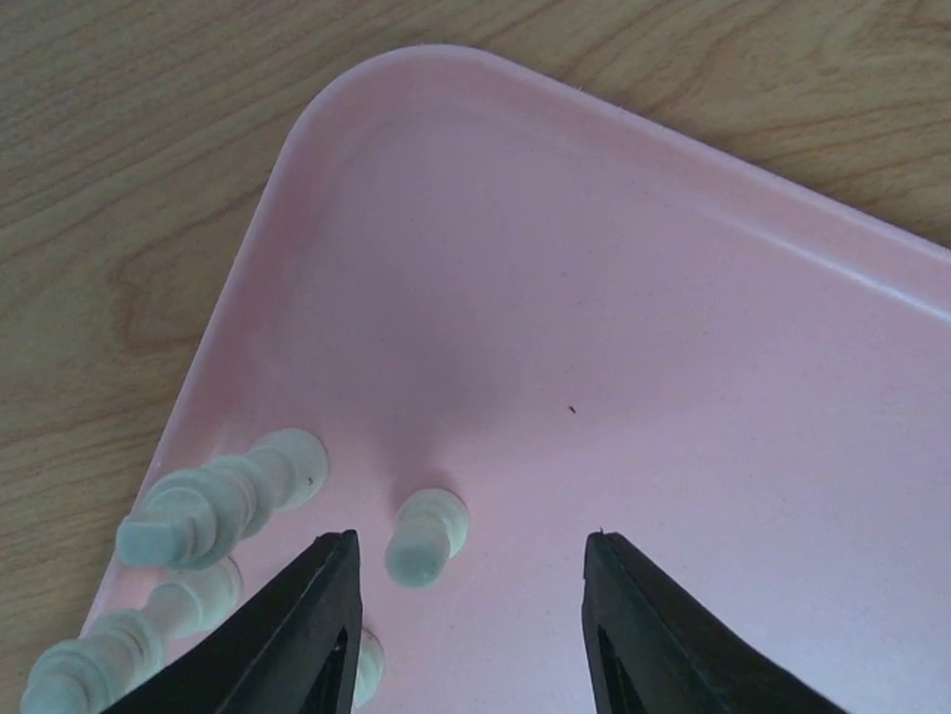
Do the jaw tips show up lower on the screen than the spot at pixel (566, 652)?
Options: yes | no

no

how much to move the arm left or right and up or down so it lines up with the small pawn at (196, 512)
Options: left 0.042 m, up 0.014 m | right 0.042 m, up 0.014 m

left 0.042 m, up 0.014 m

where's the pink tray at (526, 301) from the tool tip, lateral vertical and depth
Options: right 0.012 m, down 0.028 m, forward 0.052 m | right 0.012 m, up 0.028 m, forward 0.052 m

right 0.012 m, up 0.028 m, forward 0.052 m

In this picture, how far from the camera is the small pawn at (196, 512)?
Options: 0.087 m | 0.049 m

0.087 m

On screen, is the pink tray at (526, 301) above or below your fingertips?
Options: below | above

above

